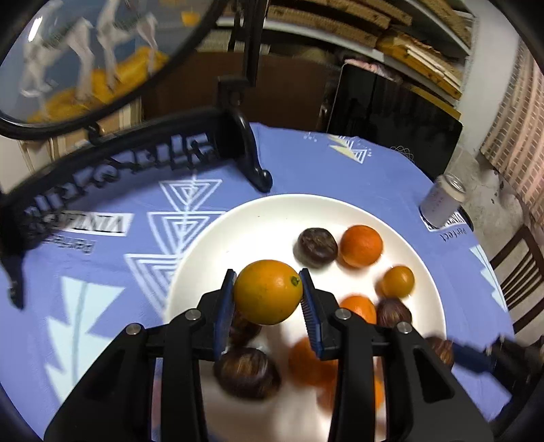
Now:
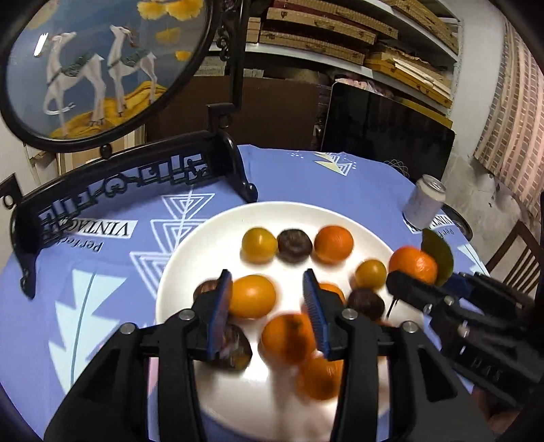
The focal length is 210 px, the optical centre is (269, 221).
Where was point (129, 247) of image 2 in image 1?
[125, 247]
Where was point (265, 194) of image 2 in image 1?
[279, 182]
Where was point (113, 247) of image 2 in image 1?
[107, 247]
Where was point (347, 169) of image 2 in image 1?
[363, 156]
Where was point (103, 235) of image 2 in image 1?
[94, 232]
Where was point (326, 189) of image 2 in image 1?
[343, 178]
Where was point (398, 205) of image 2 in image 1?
[414, 200]
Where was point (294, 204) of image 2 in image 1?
[316, 198]
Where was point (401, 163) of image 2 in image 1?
[407, 150]
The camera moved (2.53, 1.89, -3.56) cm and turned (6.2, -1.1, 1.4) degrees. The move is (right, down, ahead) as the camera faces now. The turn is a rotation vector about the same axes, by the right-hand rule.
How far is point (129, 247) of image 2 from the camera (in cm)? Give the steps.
Same point in image 1: (125, 247)
Lens distortion: too large to triangulate
Depth ≈ 21.8 cm
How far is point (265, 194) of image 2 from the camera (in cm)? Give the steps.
Same point in image 1: (279, 182)
Lens distortion: small
With the camera's turn undone = (279, 182) rotated by (-6.2, 1.1, -1.4) degrees = (282, 205)
Disparity in x = 282 - 265 = 17 px
Pixels from centre = 282 - 269 = 13 px
Depth = (focal length * move right - pixels from centre * move ahead) / disparity = (210 * 2.53 - 13 * (-3.56)) / 17 = (531.3 - (-46.28)) / 17 = 577.58 / 17 = 34.0 cm
